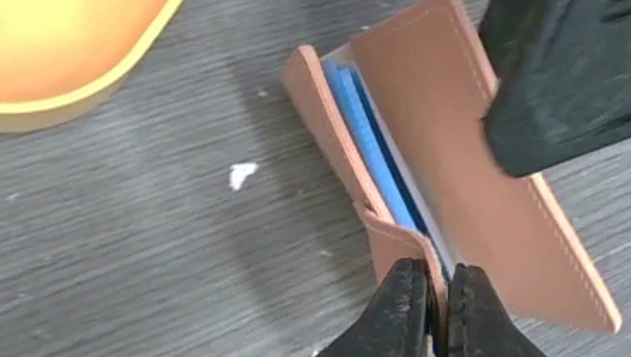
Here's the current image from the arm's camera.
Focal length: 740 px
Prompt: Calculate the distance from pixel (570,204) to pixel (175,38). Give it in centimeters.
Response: 15.8 centimeters

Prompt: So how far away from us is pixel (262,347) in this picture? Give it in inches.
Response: Somewhere near 9.3 inches.

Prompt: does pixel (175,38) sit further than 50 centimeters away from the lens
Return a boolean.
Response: false

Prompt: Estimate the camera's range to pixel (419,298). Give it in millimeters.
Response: Maybe 125 millimeters.

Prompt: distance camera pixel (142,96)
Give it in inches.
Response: 9.2 inches, roughly.

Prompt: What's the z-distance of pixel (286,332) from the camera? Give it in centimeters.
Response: Maybe 23.9 centimeters.

